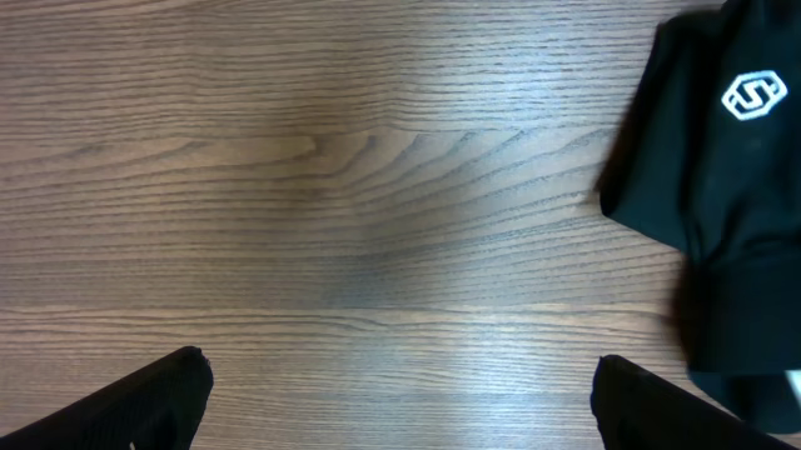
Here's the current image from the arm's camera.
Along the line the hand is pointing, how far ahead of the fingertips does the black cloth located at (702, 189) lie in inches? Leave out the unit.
6.5
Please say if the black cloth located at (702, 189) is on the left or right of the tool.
right
